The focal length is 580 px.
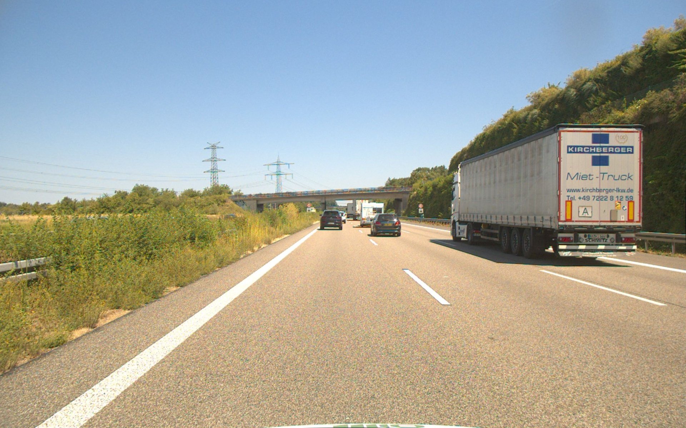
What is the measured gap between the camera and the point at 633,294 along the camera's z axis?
10.8 metres

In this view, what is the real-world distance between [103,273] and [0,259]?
1624mm

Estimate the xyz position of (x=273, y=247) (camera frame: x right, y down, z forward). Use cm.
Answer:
(-327, 153, 2518)

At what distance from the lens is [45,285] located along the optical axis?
8718mm

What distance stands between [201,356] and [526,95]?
6680 cm

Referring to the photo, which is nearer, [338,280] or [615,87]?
[338,280]

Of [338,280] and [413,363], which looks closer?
[413,363]

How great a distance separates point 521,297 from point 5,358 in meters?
8.03

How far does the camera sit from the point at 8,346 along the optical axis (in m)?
5.71

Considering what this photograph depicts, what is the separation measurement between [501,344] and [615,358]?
4.05 ft

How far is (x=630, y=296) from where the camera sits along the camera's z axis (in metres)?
10.6

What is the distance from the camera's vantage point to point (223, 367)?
579 centimetres

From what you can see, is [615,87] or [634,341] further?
[615,87]

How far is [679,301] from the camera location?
32.9 ft

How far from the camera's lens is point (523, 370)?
18.4 ft

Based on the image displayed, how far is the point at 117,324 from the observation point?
770cm

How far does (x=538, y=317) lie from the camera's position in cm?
846

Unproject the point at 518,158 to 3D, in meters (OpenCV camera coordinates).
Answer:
(6.19, -1.80, 21.05)

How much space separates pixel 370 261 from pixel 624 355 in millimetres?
11847

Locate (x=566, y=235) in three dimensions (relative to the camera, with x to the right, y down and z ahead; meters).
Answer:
(6.82, 0.74, 18.10)

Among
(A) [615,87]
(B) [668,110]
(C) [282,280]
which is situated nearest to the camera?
(C) [282,280]

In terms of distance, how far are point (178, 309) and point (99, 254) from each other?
259cm

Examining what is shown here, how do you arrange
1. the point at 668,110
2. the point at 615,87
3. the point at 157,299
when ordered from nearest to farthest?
1. the point at 157,299
2. the point at 668,110
3. the point at 615,87
